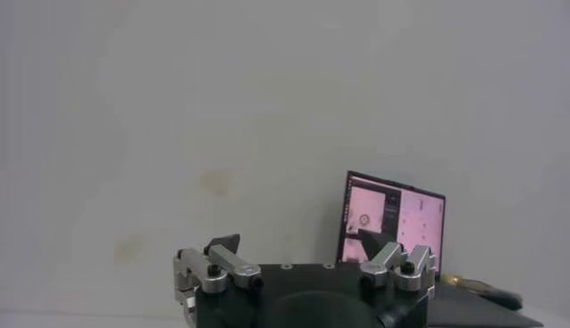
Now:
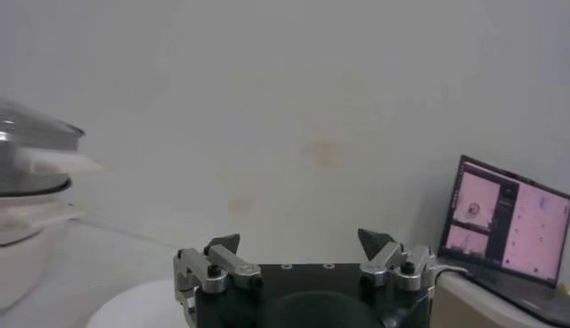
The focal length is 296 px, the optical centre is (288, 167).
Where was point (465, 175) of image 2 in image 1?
[353, 189]
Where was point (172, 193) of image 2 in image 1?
[34, 248]
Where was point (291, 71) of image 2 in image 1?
[172, 100]
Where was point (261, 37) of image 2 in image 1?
[134, 66]
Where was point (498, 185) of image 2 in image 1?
[383, 195]
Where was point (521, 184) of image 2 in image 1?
[402, 191]
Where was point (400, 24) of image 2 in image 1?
[281, 49]
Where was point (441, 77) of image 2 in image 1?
[325, 98]
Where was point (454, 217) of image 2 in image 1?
[347, 231]
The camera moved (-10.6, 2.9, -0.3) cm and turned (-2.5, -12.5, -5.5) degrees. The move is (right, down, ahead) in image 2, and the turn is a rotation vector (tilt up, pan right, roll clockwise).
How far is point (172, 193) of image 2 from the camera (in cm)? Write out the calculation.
Same point in image 1: (34, 248)
Lens distortion: small
Without the rotation = (34, 248) rotated by (2.5, 12.5, 5.5) degrees = (126, 206)
Disparity in x = 126 - 172 = -46 px
Pixels from centre = 126 - 288 = -162 px
Depth = (focal length * move right - pixels from centre * move ahead) / disparity = (296 * (-10.6) - (-162) * (-0.3)) / (-46) = (-3137.6 - 48.6) / (-46) = -3186.2 / (-46) = 69.3 cm
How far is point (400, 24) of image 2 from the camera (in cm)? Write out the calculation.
Same point in image 1: (281, 49)
Lens distortion: small
Without the rotation = (281, 49) rotated by (2.5, 12.5, 5.5) degrees = (359, 34)
Disparity in x = 359 - 400 = -41 px
Pixels from centre = 359 - 288 = 71 px
Depth = (focal length * move right - pixels from centre * move ahead) / disparity = (296 * (-10.6) - 71 * (-0.3)) / (-41) = (-3137.6 - (-21.3)) / (-41) = -3116.3 / (-41) = 76.0 cm
